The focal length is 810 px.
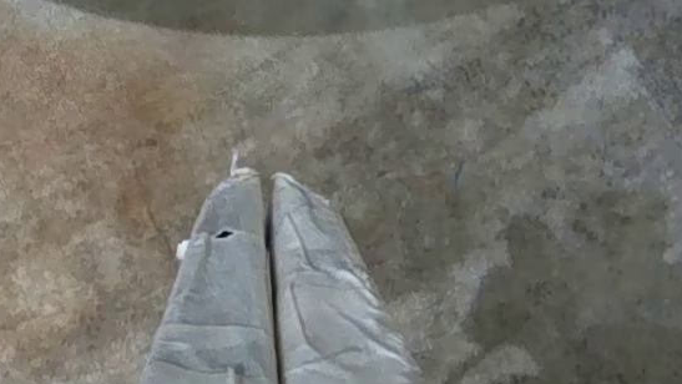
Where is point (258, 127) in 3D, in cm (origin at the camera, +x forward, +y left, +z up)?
(61.9, 6.4, 4.8)

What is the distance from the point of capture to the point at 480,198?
641 mm

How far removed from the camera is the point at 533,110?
660 mm

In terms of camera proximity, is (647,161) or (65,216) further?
(647,161)

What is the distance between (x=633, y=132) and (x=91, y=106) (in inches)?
16.26

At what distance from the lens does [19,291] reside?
567 millimetres

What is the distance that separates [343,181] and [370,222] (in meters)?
0.037

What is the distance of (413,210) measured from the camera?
630 mm

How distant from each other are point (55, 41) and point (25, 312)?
20.8cm

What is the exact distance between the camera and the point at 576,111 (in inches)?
26.23

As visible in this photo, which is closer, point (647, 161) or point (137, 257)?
point (137, 257)

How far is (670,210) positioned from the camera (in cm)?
66.6

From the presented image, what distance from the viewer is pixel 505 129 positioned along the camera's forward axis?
2.144 ft

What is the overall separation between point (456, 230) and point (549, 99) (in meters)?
0.125

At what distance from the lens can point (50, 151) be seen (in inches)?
23.16

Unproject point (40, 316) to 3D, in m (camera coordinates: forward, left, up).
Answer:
(0.567, 0.221, -0.091)

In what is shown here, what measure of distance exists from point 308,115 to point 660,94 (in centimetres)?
27.0

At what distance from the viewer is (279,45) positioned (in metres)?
0.633

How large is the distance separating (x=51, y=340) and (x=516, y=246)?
1.160 ft

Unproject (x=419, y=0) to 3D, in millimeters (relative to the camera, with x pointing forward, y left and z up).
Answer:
(658, -56, 147)
